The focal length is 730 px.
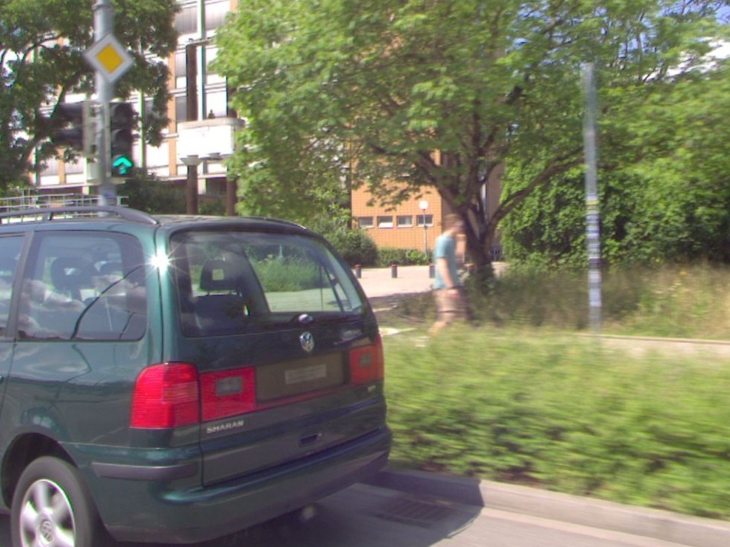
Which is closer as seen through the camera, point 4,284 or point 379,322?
point 379,322

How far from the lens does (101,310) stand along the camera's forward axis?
3.46 meters

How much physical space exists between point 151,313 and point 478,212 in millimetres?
13003

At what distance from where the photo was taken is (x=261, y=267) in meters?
4.32

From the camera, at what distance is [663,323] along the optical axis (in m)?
10.6

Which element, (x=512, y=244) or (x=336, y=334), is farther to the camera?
(x=512, y=244)

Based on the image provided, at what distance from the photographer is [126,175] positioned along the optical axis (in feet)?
26.9

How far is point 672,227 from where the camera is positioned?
1897 centimetres

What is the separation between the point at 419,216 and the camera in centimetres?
5284

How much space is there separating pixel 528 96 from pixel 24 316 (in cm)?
1527

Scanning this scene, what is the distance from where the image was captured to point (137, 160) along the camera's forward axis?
8297 mm

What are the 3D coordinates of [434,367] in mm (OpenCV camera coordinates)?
(534, 683, 5482)

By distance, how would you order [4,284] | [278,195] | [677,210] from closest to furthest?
1. [4,284]
2. [278,195]
3. [677,210]

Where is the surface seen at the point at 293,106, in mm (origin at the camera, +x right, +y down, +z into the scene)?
(-1014, -2334, 10583)

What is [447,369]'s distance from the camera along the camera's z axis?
17.6ft

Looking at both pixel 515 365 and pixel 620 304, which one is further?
pixel 620 304

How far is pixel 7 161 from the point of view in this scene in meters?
36.5

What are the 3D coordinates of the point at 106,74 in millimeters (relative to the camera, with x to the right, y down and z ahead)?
(-2861, -2139, 8245)

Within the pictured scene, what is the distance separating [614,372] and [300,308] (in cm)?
234

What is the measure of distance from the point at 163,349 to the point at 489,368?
3005 mm

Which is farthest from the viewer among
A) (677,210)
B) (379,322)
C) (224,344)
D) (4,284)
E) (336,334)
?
(677,210)

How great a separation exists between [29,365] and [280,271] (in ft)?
5.33

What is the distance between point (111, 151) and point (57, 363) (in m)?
5.25
